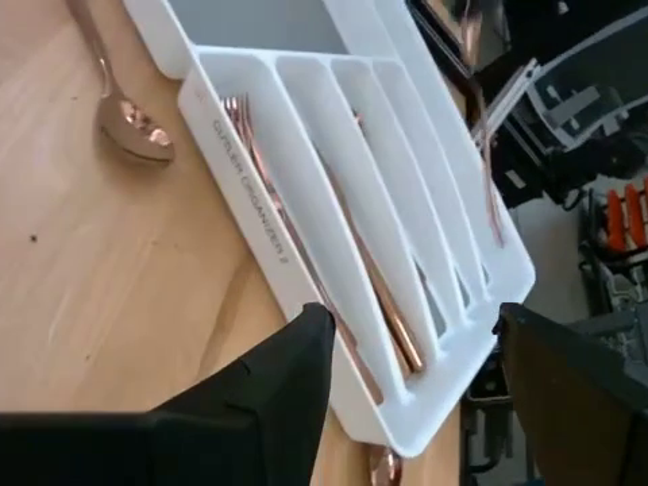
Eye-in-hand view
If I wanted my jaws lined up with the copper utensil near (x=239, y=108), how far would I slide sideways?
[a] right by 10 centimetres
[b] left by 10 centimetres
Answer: [b] left by 10 centimetres
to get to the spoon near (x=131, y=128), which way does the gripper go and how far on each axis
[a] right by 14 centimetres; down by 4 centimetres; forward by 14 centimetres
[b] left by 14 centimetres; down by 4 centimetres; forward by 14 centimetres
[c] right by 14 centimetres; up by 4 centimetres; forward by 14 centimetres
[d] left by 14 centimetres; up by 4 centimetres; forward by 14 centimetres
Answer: [d] left by 14 centimetres; up by 4 centimetres; forward by 14 centimetres
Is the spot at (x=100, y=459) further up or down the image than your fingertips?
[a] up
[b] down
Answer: [b] down
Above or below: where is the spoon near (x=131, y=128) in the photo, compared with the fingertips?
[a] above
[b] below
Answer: [a] above
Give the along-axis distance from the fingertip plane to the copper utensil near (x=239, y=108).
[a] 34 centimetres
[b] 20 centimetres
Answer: [b] 20 centimetres
